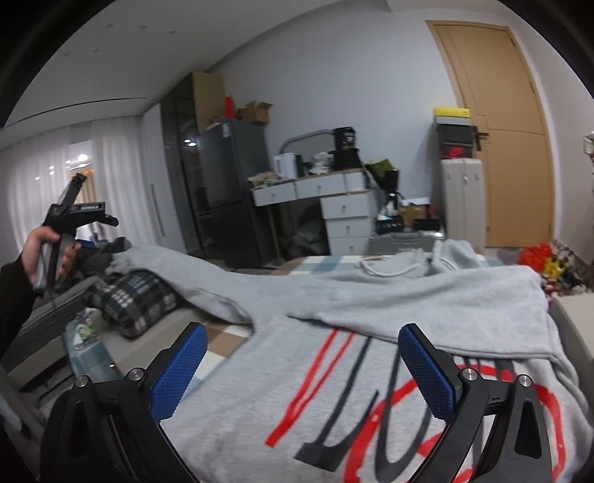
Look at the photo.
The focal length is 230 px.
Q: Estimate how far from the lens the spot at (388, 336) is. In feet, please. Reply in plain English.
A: 1.1 ft from the camera.
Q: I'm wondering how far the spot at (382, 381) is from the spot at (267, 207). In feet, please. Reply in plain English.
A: Looks like 6.3 ft.
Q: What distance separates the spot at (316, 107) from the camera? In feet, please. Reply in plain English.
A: Estimated at 6.1 ft.
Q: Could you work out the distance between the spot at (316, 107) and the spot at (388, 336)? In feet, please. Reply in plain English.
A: Around 7.2 ft.
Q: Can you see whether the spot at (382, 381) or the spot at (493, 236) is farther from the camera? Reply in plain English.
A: The spot at (493, 236) lies farther out.
